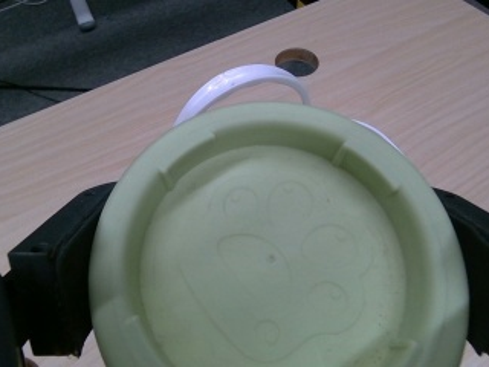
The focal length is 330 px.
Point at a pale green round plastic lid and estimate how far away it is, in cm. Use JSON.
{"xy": [277, 259], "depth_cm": 7.1}
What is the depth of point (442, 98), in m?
0.34
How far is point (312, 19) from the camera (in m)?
0.42
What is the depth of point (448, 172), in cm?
29.8
